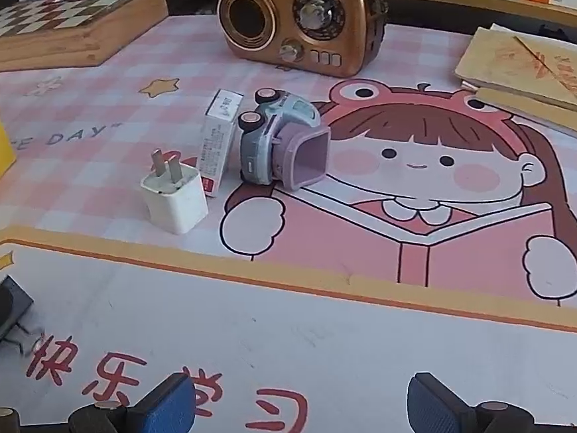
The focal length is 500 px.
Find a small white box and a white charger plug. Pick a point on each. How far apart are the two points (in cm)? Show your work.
Small white box: at (217, 142), depth ≈ 25.5 cm
White charger plug: at (175, 197), depth ≈ 25.0 cm
Offset in the image plane ≈ 3.6 cm
Depth offset = 25.5 - 25.0 = 0.5 cm
Total distance = √(offset in the image plane² + depth offset²) = √(3.6² + 0.5²) = 3.6 cm
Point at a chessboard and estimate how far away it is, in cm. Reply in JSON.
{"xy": [65, 19], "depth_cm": 44.0}
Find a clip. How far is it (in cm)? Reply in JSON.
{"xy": [8, 320], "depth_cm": 21.7}
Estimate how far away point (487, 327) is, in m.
0.212
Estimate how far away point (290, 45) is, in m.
0.368
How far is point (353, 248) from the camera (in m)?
0.250
